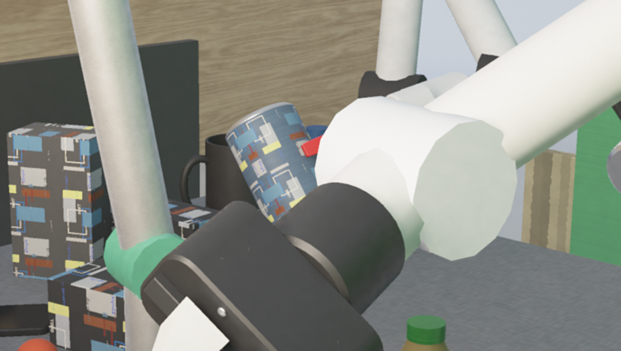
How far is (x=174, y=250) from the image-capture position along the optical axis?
2.009 ft

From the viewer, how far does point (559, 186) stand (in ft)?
12.97

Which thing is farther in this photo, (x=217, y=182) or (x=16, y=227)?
(x=217, y=182)

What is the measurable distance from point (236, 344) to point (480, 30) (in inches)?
32.43

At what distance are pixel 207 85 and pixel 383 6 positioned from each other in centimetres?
365.5

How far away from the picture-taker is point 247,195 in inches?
60.60

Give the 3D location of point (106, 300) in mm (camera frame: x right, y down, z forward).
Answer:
(-186, 114, 1147)

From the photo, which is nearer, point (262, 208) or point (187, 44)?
point (262, 208)

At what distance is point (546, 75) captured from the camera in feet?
2.40

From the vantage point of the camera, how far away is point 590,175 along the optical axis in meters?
3.22

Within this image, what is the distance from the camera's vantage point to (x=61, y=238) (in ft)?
4.47

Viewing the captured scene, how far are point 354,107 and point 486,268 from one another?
71.9cm

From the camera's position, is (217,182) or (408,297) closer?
(408,297)

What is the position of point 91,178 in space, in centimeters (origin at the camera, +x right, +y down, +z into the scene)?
(-23.4, 0.3, 134.0)

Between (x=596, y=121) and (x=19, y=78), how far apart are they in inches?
73.72

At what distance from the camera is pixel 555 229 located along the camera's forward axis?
13.089ft

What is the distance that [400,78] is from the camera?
1478 mm

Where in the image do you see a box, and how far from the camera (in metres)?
(56,199), 1.354 metres
